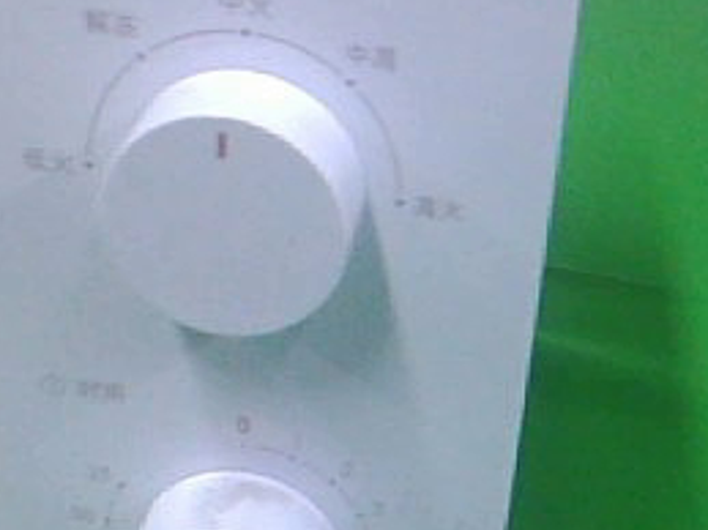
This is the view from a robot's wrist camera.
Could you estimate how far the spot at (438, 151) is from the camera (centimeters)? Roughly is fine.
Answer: 21 cm.
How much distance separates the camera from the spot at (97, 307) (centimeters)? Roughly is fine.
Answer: 23 cm.
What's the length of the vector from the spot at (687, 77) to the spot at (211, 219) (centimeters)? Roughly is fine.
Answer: 63 cm.
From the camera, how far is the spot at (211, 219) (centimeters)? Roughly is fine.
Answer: 20 cm.
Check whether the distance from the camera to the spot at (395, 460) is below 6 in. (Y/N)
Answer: N.
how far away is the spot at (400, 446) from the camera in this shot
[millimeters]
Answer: 234 mm.
